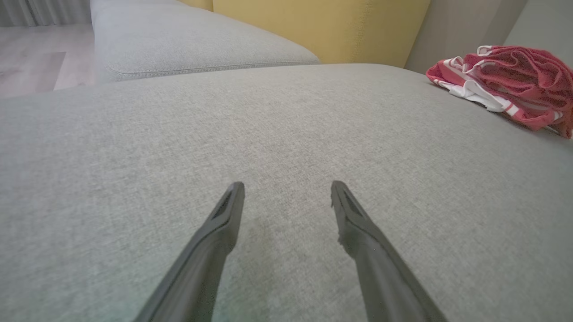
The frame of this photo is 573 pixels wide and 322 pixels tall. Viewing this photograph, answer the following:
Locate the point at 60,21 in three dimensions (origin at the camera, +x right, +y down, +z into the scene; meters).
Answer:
(-2.511, -1.657, 2.241)

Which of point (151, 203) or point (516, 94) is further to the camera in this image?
point (516, 94)

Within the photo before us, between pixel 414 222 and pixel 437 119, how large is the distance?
0.175 m

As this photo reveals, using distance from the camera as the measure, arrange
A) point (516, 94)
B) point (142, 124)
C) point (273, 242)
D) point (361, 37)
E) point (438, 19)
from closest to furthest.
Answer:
point (273, 242)
point (142, 124)
point (516, 94)
point (361, 37)
point (438, 19)

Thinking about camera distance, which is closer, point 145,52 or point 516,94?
point 516,94

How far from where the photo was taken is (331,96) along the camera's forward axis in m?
0.250

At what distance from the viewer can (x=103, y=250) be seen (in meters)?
0.090

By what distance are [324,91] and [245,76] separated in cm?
10.3

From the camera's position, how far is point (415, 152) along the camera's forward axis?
0.596ft

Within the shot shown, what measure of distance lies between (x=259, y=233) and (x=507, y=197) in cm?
19.3

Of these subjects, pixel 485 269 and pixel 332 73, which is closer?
pixel 485 269

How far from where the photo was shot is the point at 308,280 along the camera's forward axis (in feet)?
0.310

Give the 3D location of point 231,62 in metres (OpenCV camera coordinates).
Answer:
(-0.123, -0.243, 0.487)

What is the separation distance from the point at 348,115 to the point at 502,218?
0.142 m

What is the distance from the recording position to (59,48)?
1550 millimetres

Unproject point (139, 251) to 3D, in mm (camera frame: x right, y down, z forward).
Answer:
(-63, 35, 92)

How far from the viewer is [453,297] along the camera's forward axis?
100mm

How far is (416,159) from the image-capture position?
0.174 metres

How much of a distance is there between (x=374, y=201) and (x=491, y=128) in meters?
0.247

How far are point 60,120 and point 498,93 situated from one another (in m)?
0.506

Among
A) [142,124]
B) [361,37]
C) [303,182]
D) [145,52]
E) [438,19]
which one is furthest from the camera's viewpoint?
[438,19]

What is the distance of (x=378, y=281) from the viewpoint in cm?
6.1

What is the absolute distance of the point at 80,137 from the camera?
5.62 inches
